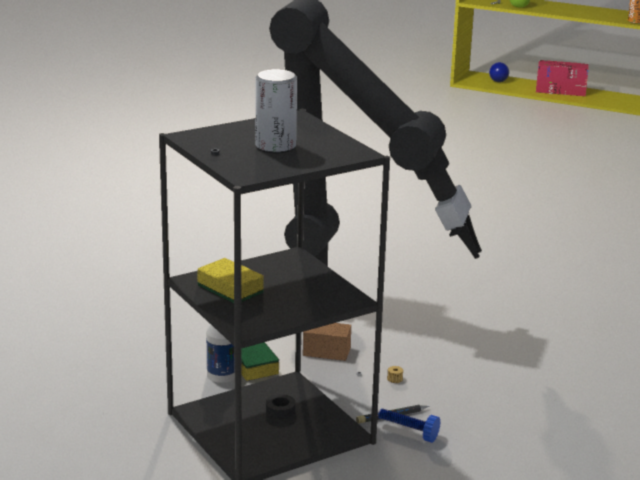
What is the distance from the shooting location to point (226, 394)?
7.771ft

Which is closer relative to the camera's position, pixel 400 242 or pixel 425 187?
pixel 400 242

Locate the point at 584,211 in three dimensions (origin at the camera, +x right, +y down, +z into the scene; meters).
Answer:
(0.678, -0.073, 3.239)

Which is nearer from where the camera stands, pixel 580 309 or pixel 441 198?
pixel 441 198

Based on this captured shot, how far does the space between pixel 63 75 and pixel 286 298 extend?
2277 millimetres

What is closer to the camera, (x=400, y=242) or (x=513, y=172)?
(x=400, y=242)

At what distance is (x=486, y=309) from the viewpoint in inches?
107.62

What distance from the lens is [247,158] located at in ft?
6.59

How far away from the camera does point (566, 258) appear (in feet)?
9.77

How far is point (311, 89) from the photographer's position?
251.3 cm

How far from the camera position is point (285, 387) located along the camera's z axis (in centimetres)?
239.6

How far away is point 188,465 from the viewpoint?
218.0 centimetres

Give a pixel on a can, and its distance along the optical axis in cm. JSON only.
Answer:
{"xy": [276, 111], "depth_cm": 199.8}

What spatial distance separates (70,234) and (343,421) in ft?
3.42

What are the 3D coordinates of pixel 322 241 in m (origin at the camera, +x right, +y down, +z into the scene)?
(0.005, 0.003, 2.611)

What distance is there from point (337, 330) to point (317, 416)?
0.26m

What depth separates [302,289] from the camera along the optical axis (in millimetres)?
2183

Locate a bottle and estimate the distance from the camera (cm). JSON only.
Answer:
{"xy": [219, 357], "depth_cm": 240.9}

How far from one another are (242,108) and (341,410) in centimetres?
177.1
